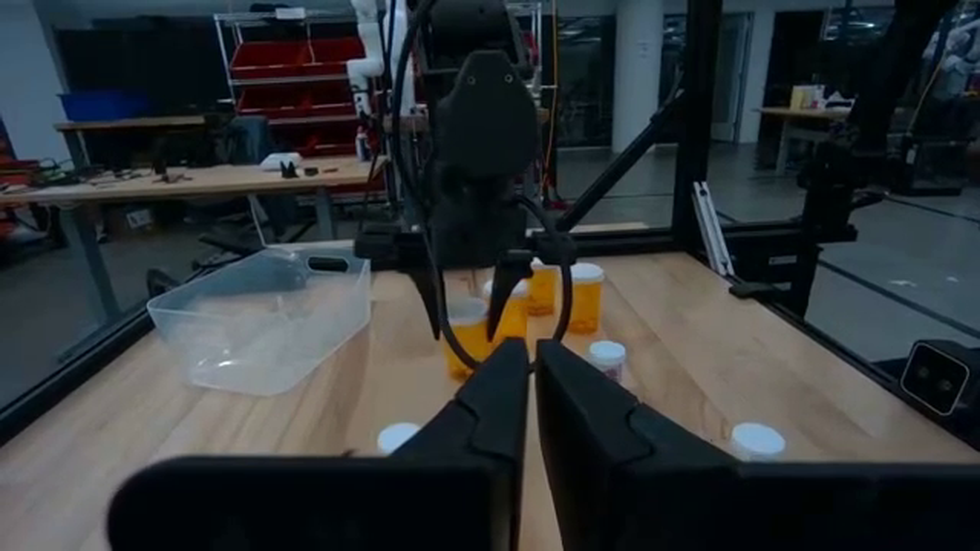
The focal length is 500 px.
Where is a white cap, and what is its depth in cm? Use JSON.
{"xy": [757, 441], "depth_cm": 27.3}
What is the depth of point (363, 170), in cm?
241.7
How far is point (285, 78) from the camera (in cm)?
470.7
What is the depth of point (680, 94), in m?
0.696
